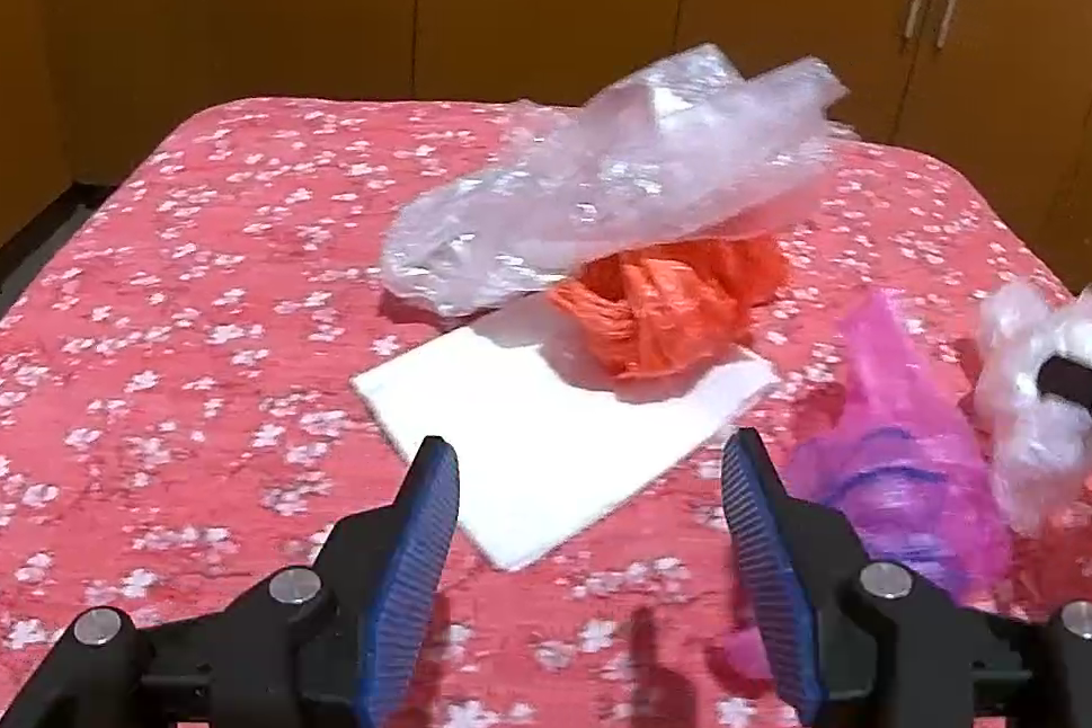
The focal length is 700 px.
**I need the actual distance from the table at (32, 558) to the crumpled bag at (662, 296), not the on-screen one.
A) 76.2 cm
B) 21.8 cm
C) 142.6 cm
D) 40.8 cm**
B

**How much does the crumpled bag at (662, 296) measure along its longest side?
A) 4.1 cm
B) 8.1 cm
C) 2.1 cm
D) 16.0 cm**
B

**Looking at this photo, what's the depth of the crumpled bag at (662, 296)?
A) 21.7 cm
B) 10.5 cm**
A

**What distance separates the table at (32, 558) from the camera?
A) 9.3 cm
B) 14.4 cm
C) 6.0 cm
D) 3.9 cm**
B

